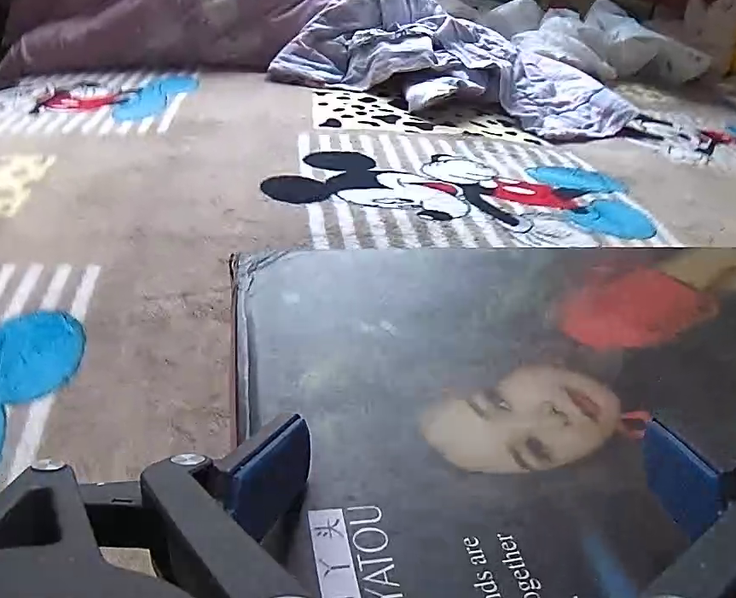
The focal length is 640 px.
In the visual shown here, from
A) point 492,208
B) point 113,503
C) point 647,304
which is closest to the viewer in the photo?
point 113,503

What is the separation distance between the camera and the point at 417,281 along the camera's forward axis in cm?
21.6

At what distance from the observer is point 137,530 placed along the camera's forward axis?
0.095 meters

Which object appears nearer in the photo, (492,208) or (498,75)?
(492,208)

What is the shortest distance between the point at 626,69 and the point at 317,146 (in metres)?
0.853

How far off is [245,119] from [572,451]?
2.156 ft

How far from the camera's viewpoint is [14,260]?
1.382 ft

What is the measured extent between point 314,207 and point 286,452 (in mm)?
415

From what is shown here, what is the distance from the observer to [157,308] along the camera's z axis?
393 mm

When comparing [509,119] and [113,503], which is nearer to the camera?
[113,503]

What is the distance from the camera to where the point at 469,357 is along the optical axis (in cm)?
18.5

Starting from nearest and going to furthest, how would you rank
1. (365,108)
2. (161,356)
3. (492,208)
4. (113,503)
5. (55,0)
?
(113,503)
(161,356)
(492,208)
(365,108)
(55,0)

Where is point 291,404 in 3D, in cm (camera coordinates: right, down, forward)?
(-2.1, 2.8, 16.8)

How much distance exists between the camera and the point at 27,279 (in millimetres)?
404

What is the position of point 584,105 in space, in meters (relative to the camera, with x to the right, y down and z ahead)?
(0.317, -0.290, 0.881)

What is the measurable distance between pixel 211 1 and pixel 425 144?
0.462 metres

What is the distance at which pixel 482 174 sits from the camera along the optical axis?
64.3 centimetres

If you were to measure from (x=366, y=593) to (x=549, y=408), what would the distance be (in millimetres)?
77

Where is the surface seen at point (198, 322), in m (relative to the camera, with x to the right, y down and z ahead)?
(-0.105, 0.015, 0.385)

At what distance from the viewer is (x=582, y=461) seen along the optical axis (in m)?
0.152

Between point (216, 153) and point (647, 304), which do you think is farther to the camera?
point (216, 153)

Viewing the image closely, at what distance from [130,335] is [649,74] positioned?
1.240m

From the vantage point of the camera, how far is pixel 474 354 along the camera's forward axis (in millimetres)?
186
